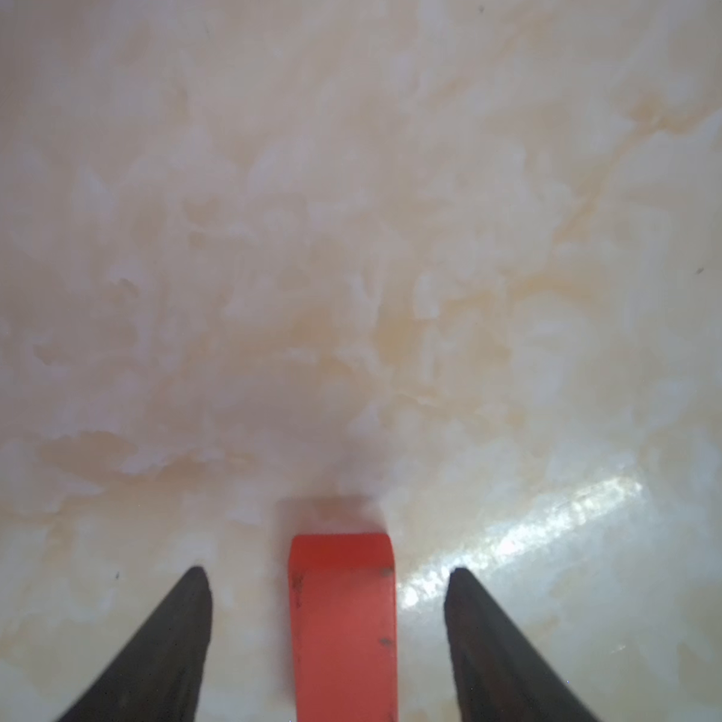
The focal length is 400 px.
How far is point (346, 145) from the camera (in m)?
0.106
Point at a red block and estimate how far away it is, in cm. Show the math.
Location: (342, 577)
Endpoints: (292, 629), (396, 627)
Size in the image = sqrt((396 - 292)^2 + (629 - 627)^2) = 104 px
Actual size ≈ 2.8 cm
Depth = focal length * actual size / size in the image = 400 * 2.8 / 104 = 10.8 cm
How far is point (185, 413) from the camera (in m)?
0.118
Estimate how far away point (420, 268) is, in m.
0.110
